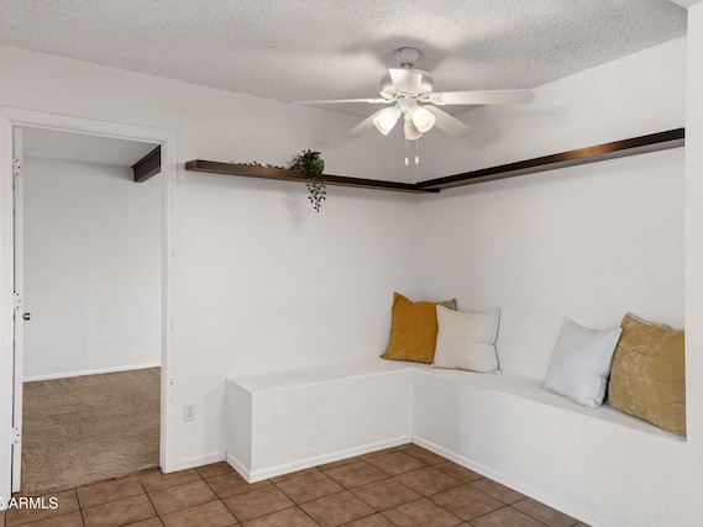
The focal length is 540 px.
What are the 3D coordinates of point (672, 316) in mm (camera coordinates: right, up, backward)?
(1669, -276, -2751)

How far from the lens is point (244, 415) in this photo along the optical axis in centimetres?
336

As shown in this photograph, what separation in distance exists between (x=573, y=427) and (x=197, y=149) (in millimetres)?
2780

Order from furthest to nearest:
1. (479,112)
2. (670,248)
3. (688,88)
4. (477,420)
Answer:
(479,112) > (477,420) > (670,248) > (688,88)

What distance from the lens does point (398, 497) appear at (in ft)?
9.85

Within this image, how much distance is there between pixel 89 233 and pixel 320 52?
4.35 metres

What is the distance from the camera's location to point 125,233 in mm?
6382

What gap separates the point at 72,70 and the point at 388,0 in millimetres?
1921

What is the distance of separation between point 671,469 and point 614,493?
35 centimetres

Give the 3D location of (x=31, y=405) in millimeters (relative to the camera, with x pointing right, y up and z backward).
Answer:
(-2869, -1275, -4907)

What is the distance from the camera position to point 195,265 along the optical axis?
11.5 feet

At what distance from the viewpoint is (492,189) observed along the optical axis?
12.6 ft

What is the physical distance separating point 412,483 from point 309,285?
1.54 m

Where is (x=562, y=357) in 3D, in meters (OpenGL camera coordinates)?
(1.22, -0.54, -3.07)

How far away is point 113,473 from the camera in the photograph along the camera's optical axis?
3357mm

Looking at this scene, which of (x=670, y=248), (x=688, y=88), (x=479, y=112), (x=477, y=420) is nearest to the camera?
(x=688, y=88)

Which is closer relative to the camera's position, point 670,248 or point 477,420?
point 670,248

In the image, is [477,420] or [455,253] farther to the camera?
[455,253]

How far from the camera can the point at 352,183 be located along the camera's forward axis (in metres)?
3.86

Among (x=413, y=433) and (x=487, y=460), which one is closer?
(x=487, y=460)

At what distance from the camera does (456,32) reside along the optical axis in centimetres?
268

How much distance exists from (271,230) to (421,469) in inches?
74.4

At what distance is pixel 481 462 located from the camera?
330 centimetres
